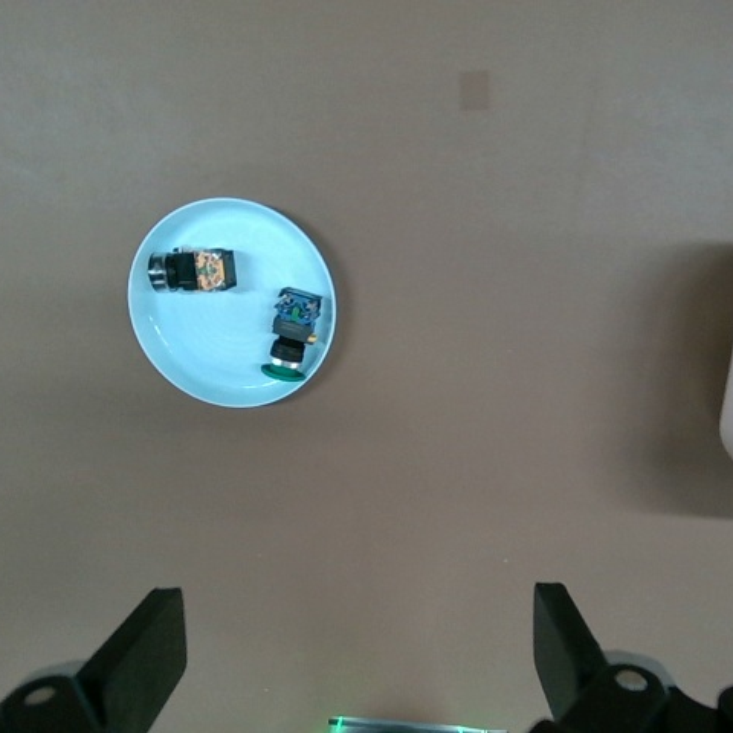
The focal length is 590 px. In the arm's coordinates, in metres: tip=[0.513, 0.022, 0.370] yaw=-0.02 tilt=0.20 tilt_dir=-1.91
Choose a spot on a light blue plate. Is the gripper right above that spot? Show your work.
Light blue plate: pixel (206, 342)
Where the gripper would land: (415, 323)
Offset right in the picture: about -0.192 m
Offset up in the picture: about -0.015 m
Picture right, in the arm's axes = (cos(yaw), sin(yaw)) = (cos(-0.02), sin(-0.02)) = (1.000, -0.020)
Picture up, in the arm's axes = (-sin(yaw), cos(yaw)) = (0.020, 1.000)
Move = offset right * picture right + offset up * picture up = -0.192 * (1.000, -0.020) + (-0.015) * (0.020, 1.000) = (-0.192, -0.011) m
Target = tip + move = (0.513, 0.022) + (-0.192, -0.011) = (0.321, 0.011) m
Length of the move = sqrt((-0.192)^2 + (-0.011)^2) = 0.192 m
Lined up (within 0.02 m)? 0.192 >= 0.02, so no
